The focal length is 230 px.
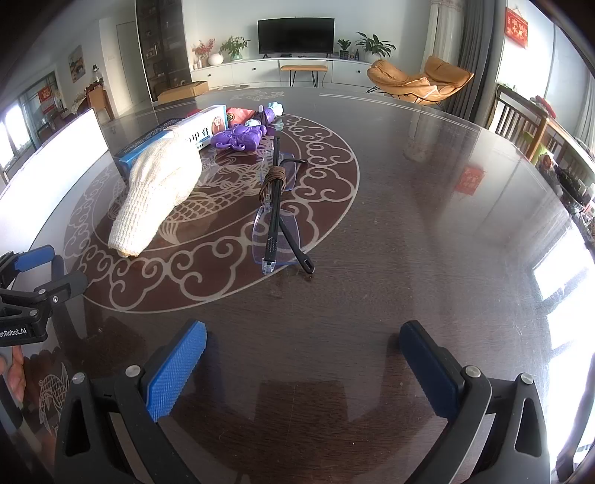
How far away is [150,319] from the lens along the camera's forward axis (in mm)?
115

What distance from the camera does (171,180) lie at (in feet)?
0.470

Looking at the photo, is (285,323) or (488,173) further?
(488,173)

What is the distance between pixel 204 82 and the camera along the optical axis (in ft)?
7.077

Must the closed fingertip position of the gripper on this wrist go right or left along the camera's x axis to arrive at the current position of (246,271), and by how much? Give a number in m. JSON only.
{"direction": "left", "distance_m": 0.035}

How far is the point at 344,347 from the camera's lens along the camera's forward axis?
10.9 cm

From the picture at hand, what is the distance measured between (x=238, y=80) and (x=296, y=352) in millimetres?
3210

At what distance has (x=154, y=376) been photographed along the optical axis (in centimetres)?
6.1

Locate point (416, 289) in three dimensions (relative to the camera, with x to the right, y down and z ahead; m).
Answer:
(0.069, 0.020, 0.128)

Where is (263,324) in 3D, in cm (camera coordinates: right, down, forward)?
(-2.1, 3.6, 11.7)

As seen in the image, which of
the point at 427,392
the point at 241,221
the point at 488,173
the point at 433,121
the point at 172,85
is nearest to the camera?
the point at 427,392

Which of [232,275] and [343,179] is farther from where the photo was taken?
[343,179]

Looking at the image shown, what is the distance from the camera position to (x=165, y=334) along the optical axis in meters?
0.110

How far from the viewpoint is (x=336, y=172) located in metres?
0.197

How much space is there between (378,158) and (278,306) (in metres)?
0.185

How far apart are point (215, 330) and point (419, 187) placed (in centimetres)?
20.1

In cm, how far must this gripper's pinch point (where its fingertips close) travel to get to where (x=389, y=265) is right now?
6.3

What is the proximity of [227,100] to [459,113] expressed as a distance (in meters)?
2.594

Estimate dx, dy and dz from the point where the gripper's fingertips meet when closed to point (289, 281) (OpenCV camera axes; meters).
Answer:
(-0.008, -0.022, 0.003)

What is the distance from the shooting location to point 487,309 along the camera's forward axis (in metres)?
0.116

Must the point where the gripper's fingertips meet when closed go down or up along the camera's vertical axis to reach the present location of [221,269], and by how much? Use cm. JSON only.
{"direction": "up", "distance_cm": 2.9}

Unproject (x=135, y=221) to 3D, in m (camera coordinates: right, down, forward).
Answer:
(-0.115, -0.024, 0.127)

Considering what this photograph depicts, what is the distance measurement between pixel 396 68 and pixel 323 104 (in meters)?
2.051

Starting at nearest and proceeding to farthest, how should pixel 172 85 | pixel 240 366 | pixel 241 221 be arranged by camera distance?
pixel 240 366 < pixel 241 221 < pixel 172 85

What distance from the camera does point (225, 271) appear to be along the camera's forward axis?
137 millimetres

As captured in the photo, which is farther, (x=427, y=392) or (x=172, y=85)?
(x=172, y=85)
